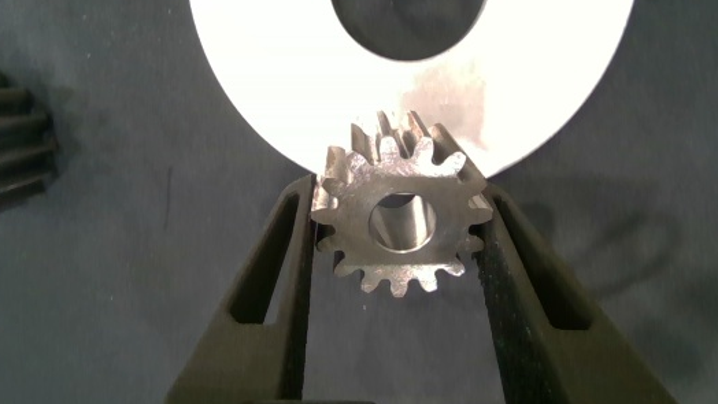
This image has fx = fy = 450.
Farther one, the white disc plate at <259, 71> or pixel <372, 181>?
The white disc plate at <259, 71>.

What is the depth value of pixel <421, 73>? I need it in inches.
5.7 inches.

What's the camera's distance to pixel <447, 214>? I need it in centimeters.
10.1 centimeters.

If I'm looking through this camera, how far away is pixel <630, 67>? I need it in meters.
0.150 meters.

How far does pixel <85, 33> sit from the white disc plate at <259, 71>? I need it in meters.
0.062 meters.

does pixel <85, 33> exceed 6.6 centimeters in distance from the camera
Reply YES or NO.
YES.

